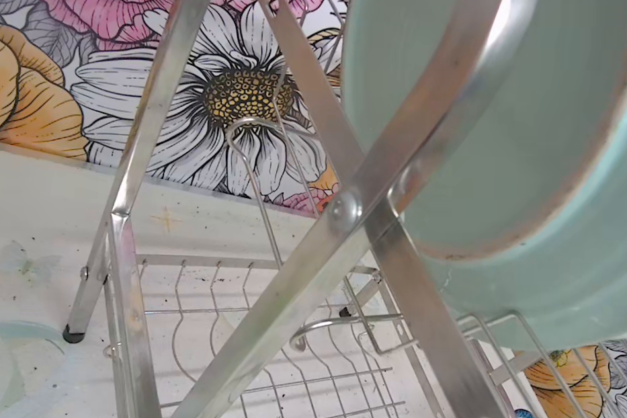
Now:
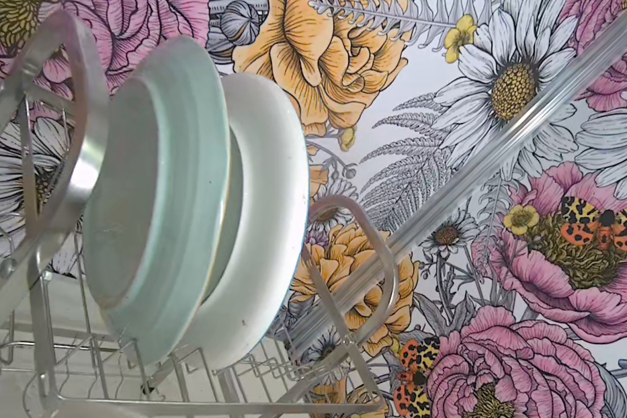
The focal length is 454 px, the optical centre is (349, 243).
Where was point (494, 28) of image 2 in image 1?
out of view
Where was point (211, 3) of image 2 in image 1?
out of view
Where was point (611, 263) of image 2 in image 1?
out of view
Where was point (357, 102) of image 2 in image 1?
out of view
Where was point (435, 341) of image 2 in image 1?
out of view
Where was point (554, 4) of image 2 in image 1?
out of view
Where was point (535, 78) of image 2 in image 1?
out of view
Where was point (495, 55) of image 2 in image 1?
out of view
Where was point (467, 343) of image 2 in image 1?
out of view
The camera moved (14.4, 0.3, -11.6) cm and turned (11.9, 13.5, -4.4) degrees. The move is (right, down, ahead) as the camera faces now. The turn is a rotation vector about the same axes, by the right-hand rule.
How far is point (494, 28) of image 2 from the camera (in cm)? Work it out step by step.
Same point in image 1: out of view, so can't triangulate
Depth by eye ≈ 74.4 cm
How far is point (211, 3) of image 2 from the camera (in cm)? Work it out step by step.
Same point in image 1: out of view, so can't triangulate
Depth by eye ≈ 54.9 cm
